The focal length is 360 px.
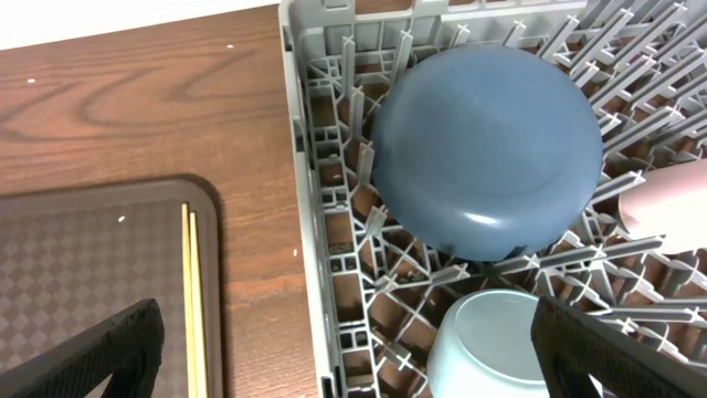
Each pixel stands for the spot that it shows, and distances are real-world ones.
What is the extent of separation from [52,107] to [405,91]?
390 millimetres

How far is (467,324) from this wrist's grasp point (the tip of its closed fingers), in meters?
0.186

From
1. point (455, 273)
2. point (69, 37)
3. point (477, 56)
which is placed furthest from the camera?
point (69, 37)

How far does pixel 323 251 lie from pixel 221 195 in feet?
0.468

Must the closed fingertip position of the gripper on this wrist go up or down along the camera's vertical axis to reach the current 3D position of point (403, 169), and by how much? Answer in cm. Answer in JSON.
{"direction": "up", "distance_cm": 5.7}

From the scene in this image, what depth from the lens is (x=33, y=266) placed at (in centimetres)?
34.1

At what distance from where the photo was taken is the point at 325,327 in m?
0.242

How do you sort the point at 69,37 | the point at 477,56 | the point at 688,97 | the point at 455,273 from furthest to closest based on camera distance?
the point at 69,37 > the point at 688,97 > the point at 455,273 > the point at 477,56

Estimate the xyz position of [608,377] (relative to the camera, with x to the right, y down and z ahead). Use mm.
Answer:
(50, 35, 69)

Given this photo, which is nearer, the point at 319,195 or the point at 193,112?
the point at 319,195

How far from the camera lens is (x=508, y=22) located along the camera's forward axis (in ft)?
1.264

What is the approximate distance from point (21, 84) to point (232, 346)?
0.382 metres

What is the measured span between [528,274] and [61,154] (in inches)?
19.52

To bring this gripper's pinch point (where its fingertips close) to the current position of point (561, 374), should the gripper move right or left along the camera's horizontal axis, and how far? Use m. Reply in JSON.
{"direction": "right", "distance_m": 0.050}

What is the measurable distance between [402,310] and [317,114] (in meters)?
0.225

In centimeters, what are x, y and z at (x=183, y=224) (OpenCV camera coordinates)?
(-16.5, 2.7, 35.5)

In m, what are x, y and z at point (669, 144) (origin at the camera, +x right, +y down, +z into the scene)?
(0.348, -0.058, 0.387)

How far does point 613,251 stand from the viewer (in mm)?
334

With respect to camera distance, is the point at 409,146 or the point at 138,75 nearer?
the point at 409,146

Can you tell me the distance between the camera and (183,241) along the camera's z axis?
35.0cm

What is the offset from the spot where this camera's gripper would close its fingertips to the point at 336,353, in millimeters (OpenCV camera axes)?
(-11, 87, 185)

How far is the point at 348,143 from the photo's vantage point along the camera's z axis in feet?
1.225

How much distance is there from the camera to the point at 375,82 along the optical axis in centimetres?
40.2

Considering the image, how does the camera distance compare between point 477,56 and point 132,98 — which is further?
point 132,98

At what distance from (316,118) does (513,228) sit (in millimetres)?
233

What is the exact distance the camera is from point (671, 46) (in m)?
0.383

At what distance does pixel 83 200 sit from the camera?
1.182 ft
